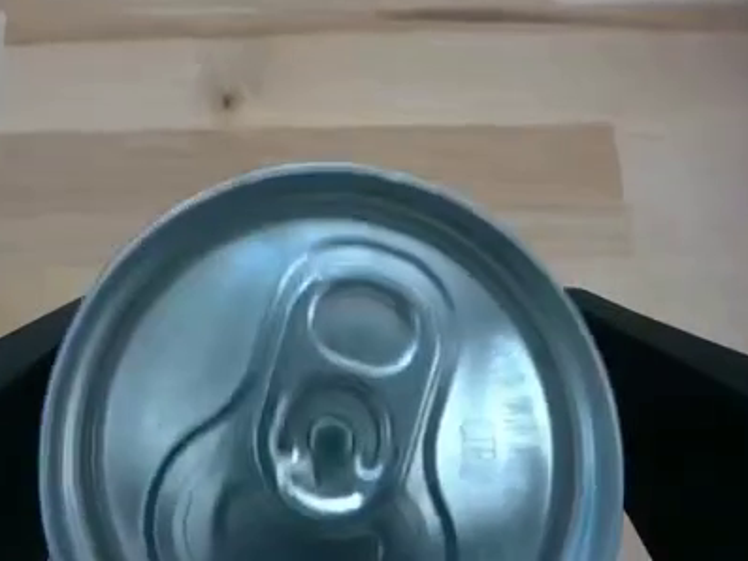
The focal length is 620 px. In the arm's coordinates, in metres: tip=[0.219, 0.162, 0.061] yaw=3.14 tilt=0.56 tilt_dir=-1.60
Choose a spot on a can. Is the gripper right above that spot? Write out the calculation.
Can: pixel (326, 398)
Where the gripper would land: (348, 325)
Offset right in the picture ≈ -0.006 m
Offset up in the picture ≈ -0.009 m
Picture right, in the arm's axes = (cos(yaw), sin(yaw)) = (cos(3.14), sin(3.14)) = (-1.000, 0.002)
Picture up, in the arm's axes = (-sin(yaw), cos(yaw)) = (-0.002, -1.000)
Move = offset right × picture right + offset up × picture up = -0.006 × (-1.000, 0.002) + (-0.009) × (-0.002, -1.000) = (0.006, 0.009) m
Target = tip + move = (0.219, 0.162) + (0.006, 0.009) = (0.225, 0.171) m
Length of the move = √(0.006² + 0.009²) = 0.011 m
Lined up (within 0.02 m)? 0.011 < 0.02, so yes
